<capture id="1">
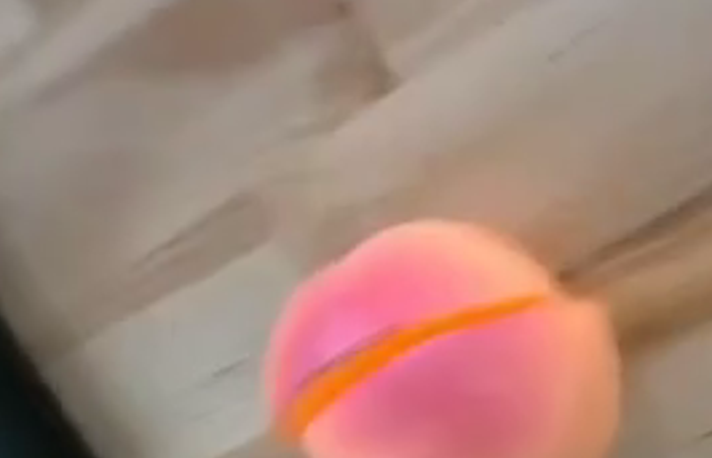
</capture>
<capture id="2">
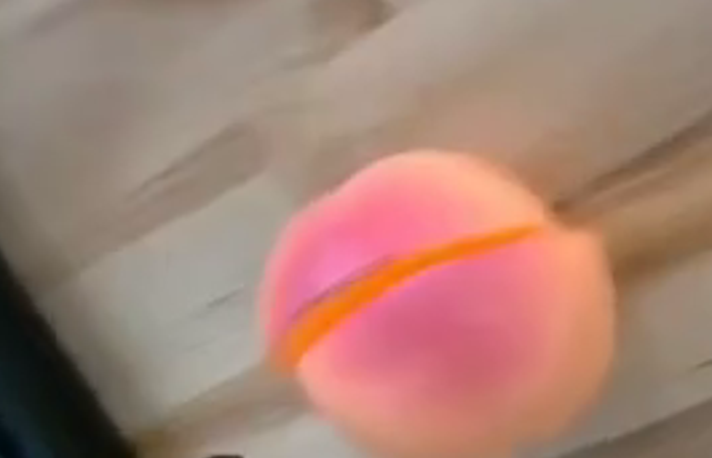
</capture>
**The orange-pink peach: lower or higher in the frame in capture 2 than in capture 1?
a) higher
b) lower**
a

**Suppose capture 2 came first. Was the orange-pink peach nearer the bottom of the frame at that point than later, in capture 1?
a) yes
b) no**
b

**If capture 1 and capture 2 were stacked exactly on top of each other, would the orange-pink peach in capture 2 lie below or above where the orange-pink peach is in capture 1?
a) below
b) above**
b

